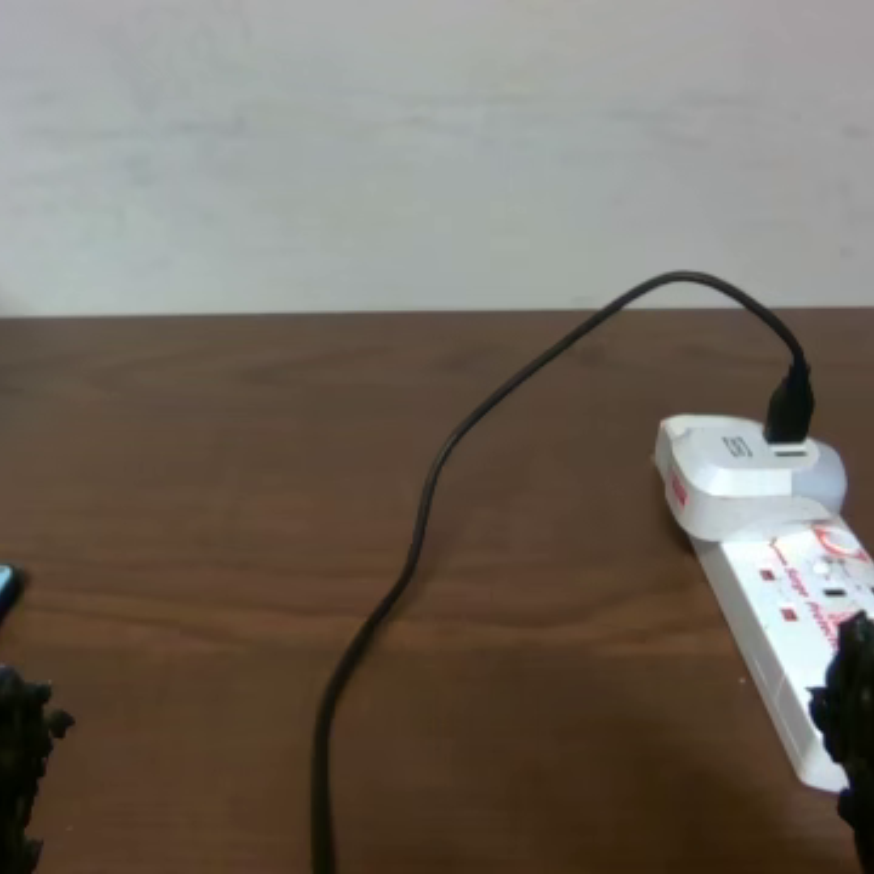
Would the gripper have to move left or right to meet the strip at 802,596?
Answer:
right
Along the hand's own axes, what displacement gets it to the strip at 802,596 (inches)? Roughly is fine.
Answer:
right: 6 in, down: 4 in, forward: 7 in
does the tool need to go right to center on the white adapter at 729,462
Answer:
yes
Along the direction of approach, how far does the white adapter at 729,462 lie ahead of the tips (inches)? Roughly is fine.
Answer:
9 in
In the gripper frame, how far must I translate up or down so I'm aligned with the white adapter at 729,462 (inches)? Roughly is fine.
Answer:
down: 3 in
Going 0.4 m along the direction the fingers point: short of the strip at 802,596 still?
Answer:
no
